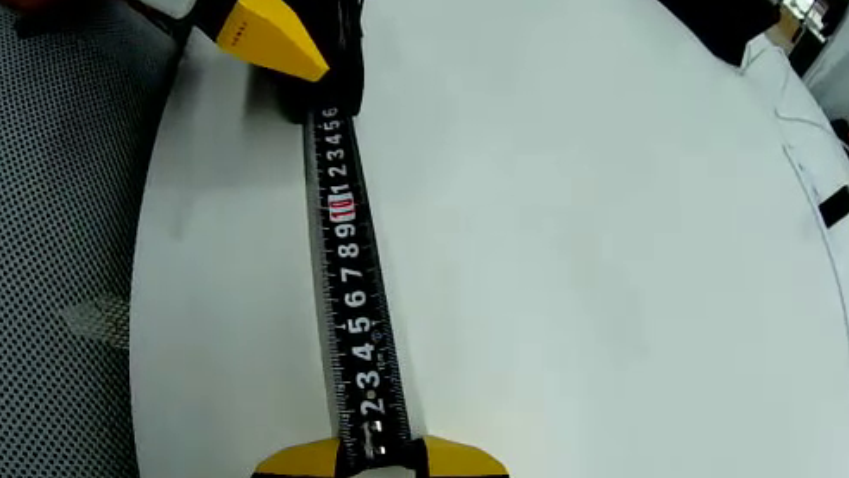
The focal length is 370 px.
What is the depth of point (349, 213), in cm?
13.9
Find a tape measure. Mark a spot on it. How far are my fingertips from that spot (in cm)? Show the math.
Where the fingertips would meet: pixel (393, 422), depth: about 12.5 cm
Tape measure: pixel (352, 311), depth: about 12.4 cm
Ahead = object depth - fingertip depth = 12.4 - 12.5 = -0.1 cm
Right of the fingertips: about -1.4 cm
Down from the fingertips: about -4.3 cm
Total distance = sqrt(ahead^2 + right^2 + down^2) = sqrt((-0.1)^2 + (-1.4)^2 + (-4.3)^2) = 4.5 cm
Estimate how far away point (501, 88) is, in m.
0.194
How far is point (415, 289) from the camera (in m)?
0.150
